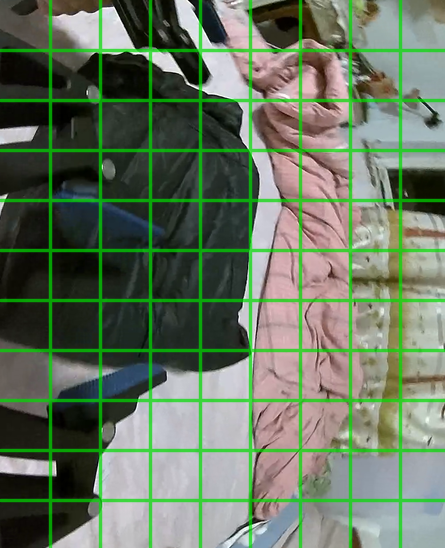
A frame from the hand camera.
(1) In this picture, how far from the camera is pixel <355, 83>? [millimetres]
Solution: 1186 mm
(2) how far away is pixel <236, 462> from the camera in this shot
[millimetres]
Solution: 456 mm
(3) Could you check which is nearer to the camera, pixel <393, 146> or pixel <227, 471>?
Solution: Pixel <227, 471>
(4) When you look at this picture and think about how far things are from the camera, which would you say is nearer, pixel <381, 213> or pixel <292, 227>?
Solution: Pixel <292, 227>
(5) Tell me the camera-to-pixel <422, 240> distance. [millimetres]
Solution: 1006 mm
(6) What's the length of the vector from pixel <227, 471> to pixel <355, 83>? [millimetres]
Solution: 1889 mm
